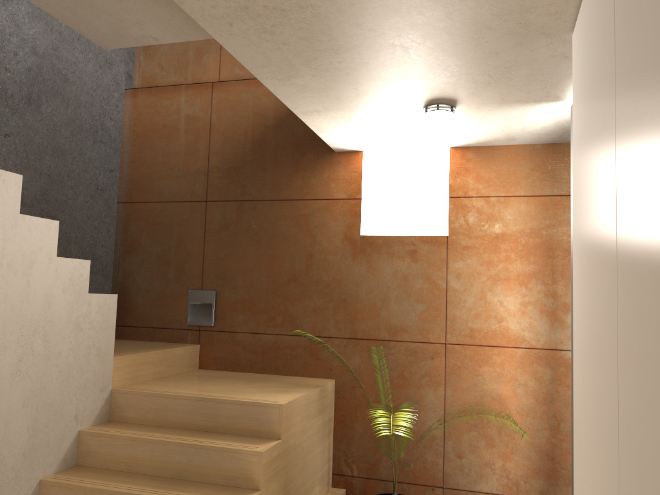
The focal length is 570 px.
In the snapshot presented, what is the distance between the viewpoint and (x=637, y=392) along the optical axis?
1125 millimetres

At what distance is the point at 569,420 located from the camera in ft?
11.5

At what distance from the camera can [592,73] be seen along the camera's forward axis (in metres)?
1.70

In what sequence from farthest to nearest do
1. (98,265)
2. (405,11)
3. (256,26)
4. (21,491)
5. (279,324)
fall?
(98,265)
(279,324)
(21,491)
(256,26)
(405,11)

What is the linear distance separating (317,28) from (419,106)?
3.32 ft

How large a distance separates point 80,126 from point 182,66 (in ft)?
3.20

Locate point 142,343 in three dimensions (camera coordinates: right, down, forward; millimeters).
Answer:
(-1362, 701, 4157)

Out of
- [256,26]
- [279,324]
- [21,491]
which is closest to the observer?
[256,26]

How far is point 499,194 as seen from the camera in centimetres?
374

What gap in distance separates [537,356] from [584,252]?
6.44ft

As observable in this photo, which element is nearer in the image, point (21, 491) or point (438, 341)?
point (21, 491)

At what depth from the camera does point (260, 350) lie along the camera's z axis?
13.5ft

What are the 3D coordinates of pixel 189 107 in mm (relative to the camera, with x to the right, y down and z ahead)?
(-1099, -1088, 4458)

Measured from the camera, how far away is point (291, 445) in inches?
122

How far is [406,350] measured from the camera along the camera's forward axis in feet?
12.5

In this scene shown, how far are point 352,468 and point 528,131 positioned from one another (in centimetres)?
246

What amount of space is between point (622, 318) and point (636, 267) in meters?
0.17

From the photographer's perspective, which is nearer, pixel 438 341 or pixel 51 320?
pixel 51 320

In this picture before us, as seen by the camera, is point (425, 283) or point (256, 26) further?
point (425, 283)

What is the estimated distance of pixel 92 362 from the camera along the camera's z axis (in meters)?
3.12

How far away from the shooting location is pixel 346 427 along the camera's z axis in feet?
12.7

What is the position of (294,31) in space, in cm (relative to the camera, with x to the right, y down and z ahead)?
(-14, -85, 224)

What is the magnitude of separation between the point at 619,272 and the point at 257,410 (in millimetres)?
2161
